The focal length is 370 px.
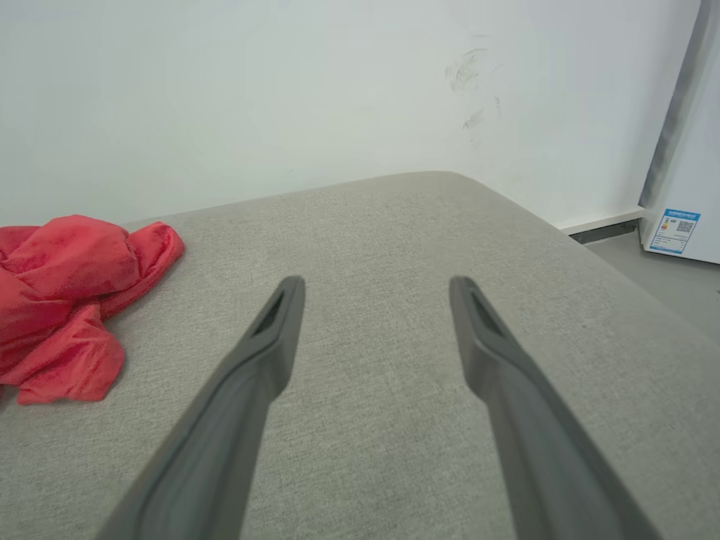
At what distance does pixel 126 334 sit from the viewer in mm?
281

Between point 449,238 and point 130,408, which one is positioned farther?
point 449,238

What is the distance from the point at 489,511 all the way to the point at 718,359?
204 millimetres

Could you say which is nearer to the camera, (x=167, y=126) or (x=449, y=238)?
(x=449, y=238)

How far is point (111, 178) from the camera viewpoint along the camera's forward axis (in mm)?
603

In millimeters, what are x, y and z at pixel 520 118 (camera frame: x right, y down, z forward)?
(317, -301, 714)

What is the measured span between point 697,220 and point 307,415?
3.128ft

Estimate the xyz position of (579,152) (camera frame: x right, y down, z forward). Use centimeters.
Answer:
(48.2, -25.8, 78.5)

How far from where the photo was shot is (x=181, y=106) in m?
0.58

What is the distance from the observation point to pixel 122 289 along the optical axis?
29.2 centimetres

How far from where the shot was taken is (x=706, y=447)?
196 mm

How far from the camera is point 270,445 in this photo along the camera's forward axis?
20.9 centimetres

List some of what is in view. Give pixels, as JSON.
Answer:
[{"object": "grey floor", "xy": [718, 337]}]

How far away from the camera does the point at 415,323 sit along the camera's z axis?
272 mm

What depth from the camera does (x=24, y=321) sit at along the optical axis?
23.0 cm

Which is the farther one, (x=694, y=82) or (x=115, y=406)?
(x=694, y=82)

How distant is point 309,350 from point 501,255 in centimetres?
19.7

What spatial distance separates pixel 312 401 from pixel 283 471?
0.04m
